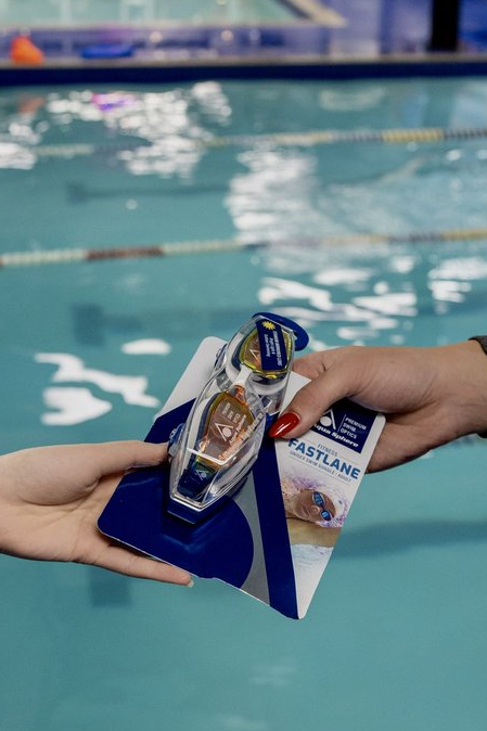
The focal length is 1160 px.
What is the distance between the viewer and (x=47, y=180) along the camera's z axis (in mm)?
6335

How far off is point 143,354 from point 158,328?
0.76 feet

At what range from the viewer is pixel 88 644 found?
2.87 metres

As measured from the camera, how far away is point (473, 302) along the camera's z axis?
4.85 meters

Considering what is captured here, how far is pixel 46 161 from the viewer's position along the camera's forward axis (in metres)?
6.67

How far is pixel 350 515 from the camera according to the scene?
134 inches

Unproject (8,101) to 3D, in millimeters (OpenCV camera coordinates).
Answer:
(-1641, -1841, 7992)

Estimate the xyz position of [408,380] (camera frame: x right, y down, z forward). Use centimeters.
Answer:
(22, 2, 158)

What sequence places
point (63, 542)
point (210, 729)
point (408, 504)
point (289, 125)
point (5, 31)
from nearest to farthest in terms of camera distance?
point (63, 542) < point (210, 729) < point (408, 504) < point (289, 125) < point (5, 31)

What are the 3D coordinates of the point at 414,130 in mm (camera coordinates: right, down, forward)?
(1096, -1502, 7333)

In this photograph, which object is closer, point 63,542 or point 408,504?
point 63,542

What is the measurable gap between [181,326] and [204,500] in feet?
10.7

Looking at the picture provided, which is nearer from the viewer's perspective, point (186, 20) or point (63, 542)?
point (63, 542)

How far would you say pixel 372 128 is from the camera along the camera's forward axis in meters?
7.48

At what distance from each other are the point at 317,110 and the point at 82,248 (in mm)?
3107

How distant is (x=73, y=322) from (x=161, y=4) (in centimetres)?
816

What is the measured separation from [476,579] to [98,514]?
6.32 ft

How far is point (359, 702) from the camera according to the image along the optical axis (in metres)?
2.67

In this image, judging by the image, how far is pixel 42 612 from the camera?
9.81 feet

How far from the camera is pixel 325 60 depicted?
862 centimetres

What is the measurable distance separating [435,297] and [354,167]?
1.91 m

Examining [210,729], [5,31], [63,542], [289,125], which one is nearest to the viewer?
[63,542]

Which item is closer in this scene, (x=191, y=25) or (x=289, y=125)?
(x=289, y=125)
